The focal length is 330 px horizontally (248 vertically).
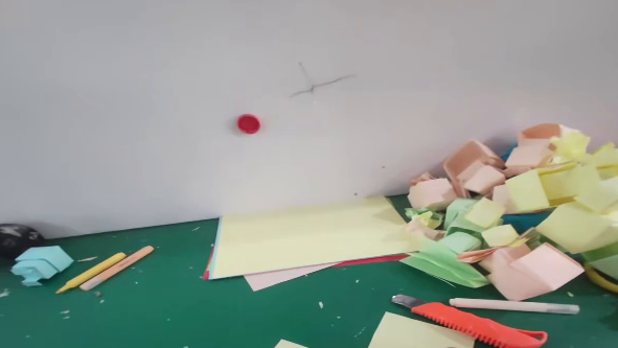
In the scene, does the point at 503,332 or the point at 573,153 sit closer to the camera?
the point at 503,332

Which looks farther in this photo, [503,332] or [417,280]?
[417,280]

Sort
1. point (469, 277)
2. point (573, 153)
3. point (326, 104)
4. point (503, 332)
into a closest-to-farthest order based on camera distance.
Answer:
point (503, 332) < point (469, 277) < point (573, 153) < point (326, 104)

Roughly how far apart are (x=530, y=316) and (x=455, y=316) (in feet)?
0.273

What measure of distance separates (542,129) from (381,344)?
0.464 m

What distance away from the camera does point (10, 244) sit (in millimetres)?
509

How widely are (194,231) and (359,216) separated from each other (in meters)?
0.283

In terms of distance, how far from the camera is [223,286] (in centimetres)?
40.4

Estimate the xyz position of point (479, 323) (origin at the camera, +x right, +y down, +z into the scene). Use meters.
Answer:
(0.164, 0.183, 0.275)

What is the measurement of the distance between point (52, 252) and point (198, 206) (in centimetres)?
23.3

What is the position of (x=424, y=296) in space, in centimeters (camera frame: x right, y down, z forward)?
(13.2, 17.9, 34.2)

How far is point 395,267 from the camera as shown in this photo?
40.0 cm

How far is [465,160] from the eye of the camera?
562 mm

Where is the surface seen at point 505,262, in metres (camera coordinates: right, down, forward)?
(0.206, 0.118, 0.324)

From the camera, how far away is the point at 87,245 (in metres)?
0.555

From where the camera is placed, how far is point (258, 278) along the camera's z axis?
1.346ft

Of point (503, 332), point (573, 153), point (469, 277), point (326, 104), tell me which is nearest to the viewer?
point (503, 332)

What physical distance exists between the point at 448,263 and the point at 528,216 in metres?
0.151

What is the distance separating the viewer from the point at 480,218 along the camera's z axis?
1.295ft

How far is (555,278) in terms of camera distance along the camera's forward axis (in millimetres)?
291

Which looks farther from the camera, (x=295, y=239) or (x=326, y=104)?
(x=326, y=104)

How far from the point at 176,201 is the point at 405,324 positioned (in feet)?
1.541

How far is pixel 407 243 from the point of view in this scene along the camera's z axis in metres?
0.458
